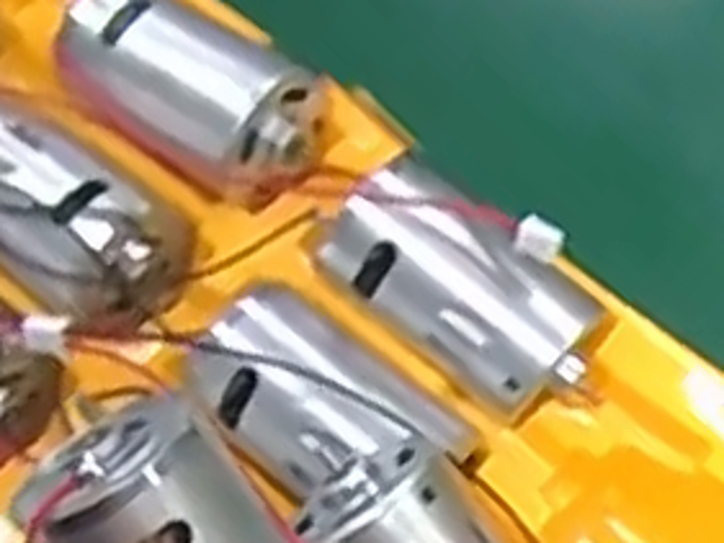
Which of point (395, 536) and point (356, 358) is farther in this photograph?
point (356, 358)

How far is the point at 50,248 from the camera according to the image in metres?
0.362

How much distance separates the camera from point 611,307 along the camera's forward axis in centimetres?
36.1

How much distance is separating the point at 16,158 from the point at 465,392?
0.113 m

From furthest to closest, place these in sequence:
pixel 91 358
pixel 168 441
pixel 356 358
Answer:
1. pixel 356 358
2. pixel 91 358
3. pixel 168 441

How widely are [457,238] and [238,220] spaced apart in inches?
2.35

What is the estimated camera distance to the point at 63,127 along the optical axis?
38.9 centimetres

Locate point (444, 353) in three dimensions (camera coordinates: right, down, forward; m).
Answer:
(0.018, 0.018, 0.363)

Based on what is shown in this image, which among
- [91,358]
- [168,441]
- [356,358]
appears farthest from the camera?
[356,358]

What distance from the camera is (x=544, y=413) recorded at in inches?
14.18

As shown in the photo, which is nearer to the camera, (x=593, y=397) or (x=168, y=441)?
(x=168, y=441)

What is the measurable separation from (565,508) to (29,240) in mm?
128

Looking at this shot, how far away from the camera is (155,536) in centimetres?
27.2

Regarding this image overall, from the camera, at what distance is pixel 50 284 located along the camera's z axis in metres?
0.354

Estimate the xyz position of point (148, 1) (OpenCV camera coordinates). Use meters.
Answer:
(-0.049, -0.062, 0.389)

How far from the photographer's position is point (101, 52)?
0.391 m

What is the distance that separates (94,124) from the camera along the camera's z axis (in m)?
0.382

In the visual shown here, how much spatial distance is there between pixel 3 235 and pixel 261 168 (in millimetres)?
59

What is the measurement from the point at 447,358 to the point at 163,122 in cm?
8.2

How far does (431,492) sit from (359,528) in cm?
1.4

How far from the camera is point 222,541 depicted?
0.277 m

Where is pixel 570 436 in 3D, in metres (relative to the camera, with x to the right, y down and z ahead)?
(0.046, 0.036, 0.360)

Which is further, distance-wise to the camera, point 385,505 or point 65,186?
point 65,186
